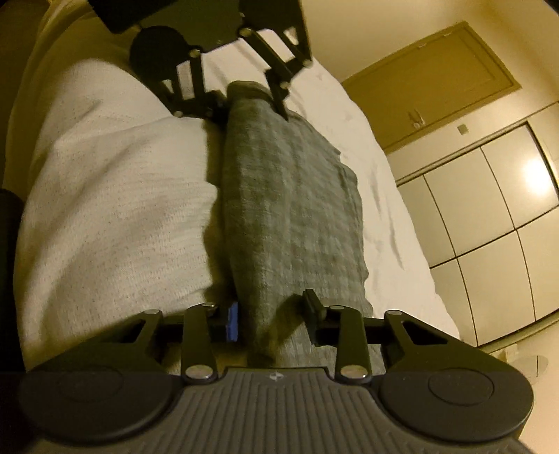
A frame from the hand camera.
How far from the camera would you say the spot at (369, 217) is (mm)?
It's about 461 mm away.
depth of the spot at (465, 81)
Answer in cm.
It's roughly 150.5 cm from the lens.
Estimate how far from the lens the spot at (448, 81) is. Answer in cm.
Its depth is about 159.3 cm.
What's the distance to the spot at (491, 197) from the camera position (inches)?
The depth is 59.2 in.
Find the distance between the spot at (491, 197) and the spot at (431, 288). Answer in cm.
About 136.5 cm, straight-line.
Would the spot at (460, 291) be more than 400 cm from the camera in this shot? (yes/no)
no
